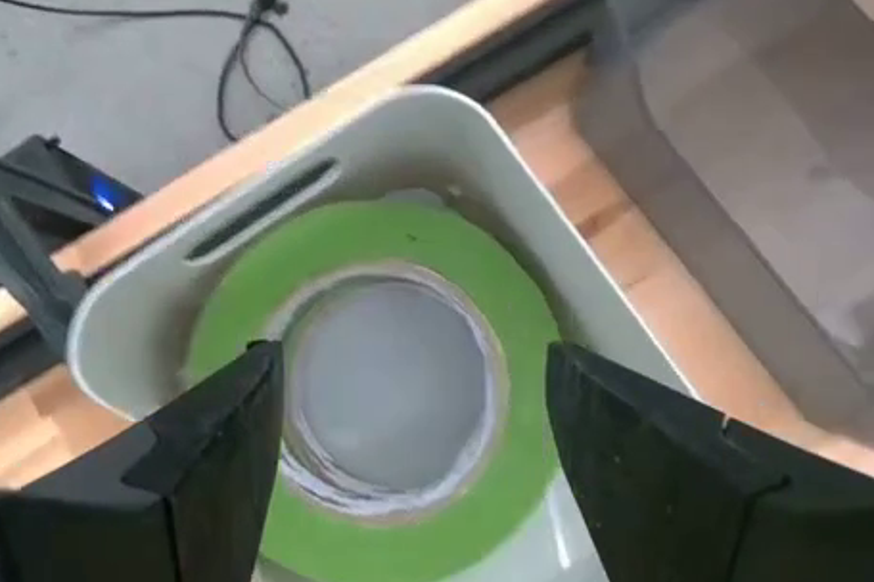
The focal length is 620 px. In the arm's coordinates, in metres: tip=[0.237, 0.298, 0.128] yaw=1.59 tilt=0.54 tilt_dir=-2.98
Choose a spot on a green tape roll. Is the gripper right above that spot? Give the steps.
Green tape roll: pixel (355, 556)
Going straight down, the gripper lands at: (421, 379)
Error right in the picture ≈ -0.021 m
Error up in the picture ≈ -0.054 m
Picture right, in the arm's axes = (cos(yaw), sin(yaw)) = (cos(1.59), sin(1.59)) = (-0.019, 1.000)
Picture up, in the arm's axes = (-sin(yaw), cos(yaw)) = (-1.000, -0.019)
Move = error right · picture right + error up · picture up = -0.021 · (-0.019, 1.000) + (-0.054) · (-1.000, -0.019) = (0.054, -0.020) m
Goal = tip + move = (0.237, 0.298) + (0.054, -0.020) = (0.291, 0.278) m
Distance to move = √(0.054² + (-0.020)²) = 0.058 m
Lined up (within 0.02 m)? 0.058 ≥ 0.02, so no
